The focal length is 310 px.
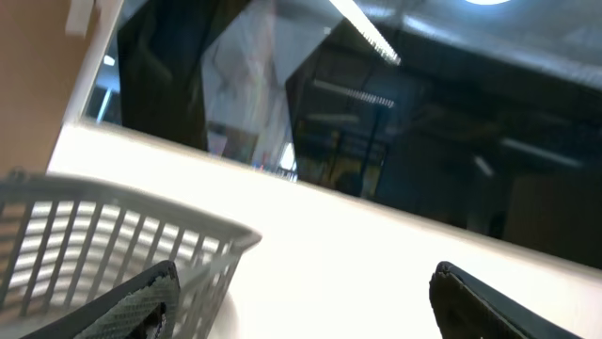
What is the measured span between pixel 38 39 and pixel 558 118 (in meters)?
1.053

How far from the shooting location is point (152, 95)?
0.690 meters

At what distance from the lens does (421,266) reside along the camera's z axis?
2.109ft

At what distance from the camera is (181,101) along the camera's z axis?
2.267 ft

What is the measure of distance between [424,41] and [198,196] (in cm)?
61.1

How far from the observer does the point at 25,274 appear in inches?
15.65

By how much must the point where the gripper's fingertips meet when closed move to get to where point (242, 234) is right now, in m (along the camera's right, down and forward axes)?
(-0.094, 0.066, 0.377)

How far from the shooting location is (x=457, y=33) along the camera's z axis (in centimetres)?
68.5

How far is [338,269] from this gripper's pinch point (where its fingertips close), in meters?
0.576

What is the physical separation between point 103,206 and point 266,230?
0.296 m

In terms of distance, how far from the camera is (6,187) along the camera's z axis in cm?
35.1

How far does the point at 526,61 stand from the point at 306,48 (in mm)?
505

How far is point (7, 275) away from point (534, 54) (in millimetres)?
1024

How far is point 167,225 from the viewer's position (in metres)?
0.493

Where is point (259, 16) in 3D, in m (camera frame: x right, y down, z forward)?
(-0.103, -0.356, 0.706)

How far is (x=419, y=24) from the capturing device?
0.692m

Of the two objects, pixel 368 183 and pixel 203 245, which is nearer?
pixel 203 245

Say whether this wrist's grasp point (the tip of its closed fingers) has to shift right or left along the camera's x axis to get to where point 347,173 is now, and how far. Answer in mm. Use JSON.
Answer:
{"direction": "right", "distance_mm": 98}

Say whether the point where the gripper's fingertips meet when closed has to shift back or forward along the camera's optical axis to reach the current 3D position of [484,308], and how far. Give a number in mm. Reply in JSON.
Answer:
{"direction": "back", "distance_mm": 26}

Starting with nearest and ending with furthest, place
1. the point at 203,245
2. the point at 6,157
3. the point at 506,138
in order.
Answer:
the point at 203,245 < the point at 6,157 < the point at 506,138

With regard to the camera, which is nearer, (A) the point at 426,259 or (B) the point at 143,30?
(A) the point at 426,259

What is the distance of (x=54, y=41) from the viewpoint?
55.6 centimetres

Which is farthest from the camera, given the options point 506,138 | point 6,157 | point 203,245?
point 506,138

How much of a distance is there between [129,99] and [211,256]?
17.36 inches

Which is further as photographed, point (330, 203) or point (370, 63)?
point (370, 63)

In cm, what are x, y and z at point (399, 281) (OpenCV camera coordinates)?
(20.1, 23.3, 64.0)

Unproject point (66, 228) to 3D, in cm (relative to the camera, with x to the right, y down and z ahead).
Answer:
(-35.1, 8.6, 44.7)
